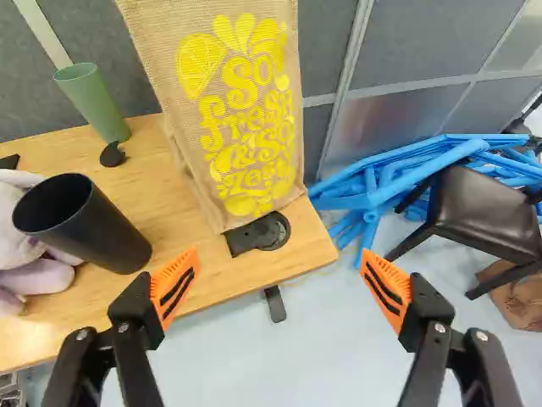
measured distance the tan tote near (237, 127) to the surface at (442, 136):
1621mm
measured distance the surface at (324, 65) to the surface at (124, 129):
696mm
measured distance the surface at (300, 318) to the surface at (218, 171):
895mm
